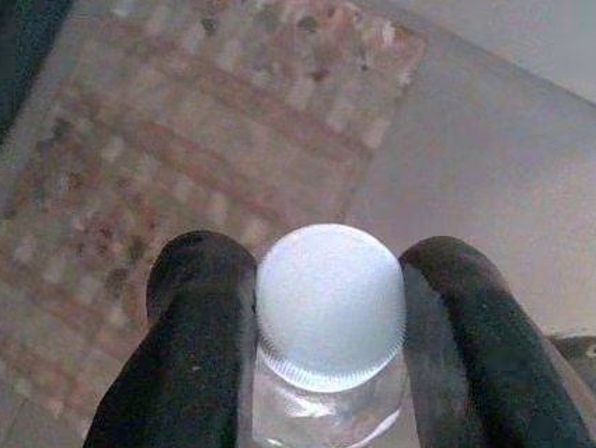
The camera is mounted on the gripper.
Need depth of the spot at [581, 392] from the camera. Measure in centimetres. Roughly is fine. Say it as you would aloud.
six centimetres
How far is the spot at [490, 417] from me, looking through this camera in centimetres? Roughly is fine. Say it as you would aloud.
six centimetres
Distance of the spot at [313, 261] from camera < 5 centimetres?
nope
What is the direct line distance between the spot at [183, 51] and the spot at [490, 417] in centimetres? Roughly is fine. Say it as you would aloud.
seventy-one centimetres
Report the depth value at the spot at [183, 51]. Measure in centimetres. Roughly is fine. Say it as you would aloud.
seventy-one centimetres
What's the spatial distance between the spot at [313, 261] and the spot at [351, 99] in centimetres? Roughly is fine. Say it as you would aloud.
sixty centimetres
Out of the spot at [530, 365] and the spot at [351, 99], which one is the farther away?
the spot at [351, 99]
